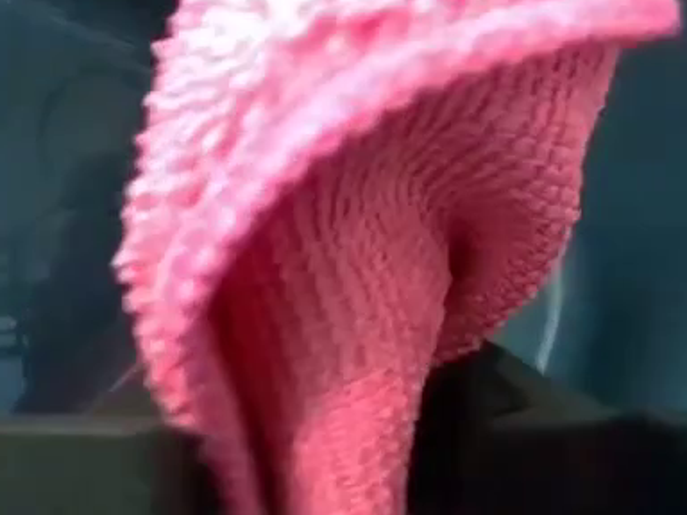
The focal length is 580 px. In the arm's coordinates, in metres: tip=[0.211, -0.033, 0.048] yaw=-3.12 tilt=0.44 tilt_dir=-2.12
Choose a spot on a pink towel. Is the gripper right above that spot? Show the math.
Pink towel: pixel (410, 183)
Spot straight below the gripper: (251, 273)
Offset right in the image ≈ -0.007 m (as if seen from straight overhead; perspective puts the point's pixel right of the landing spot)
Offset up in the image ≈ 0.020 m
Image right, in the arm's axes = (cos(yaw), sin(yaw)) = (cos(-3.12), sin(-3.12)) = (-1.000, -0.022)
Image up, in the arm's axes = (-sin(yaw), cos(yaw)) = (0.022, -1.000)
Move = offset right × image right + offset up × image up = -0.007 × (-1.000, -0.022) + 0.020 × (0.022, -1.000) = (0.007, -0.020) m
Target = tip + move = (0.211, -0.033) + (0.007, -0.020) = (0.218, -0.053) m
Length of the move = √(0.007² + (-0.020)²) = 0.021 m
Lined up (within 0.02 m)? 0.021 ≥ 0.02, so no
